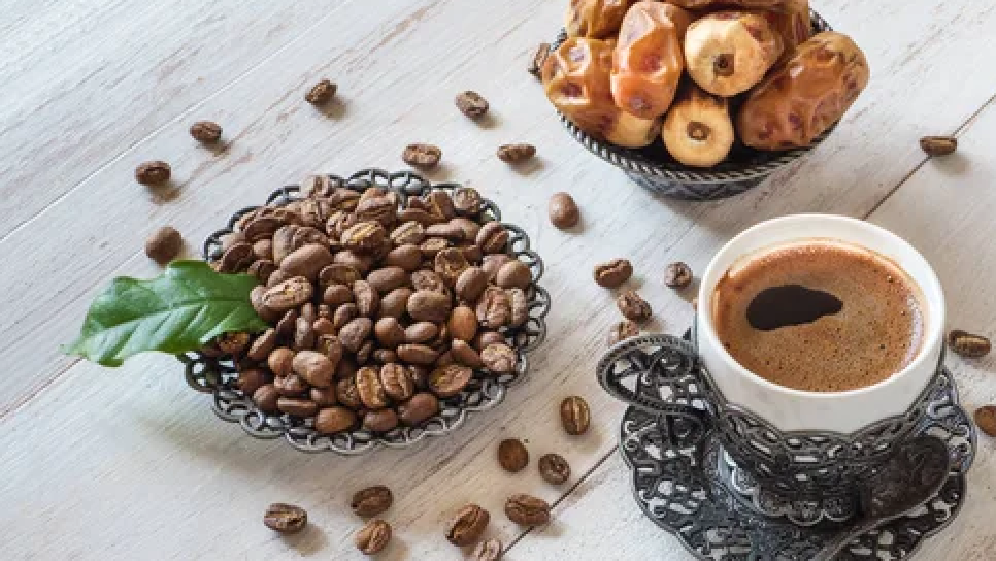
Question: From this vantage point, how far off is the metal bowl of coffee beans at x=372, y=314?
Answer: Close to 22.7 inches.

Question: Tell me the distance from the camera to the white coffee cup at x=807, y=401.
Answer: Maybe 19.3 inches.

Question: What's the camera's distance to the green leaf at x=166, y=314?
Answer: Maybe 22.1 inches.

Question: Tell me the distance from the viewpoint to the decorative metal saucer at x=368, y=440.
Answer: The decorative metal saucer at x=368, y=440 sits about 22.0 inches away.

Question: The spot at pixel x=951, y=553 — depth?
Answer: Looks like 21.6 inches.

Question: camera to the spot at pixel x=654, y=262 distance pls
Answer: 24.1 inches.

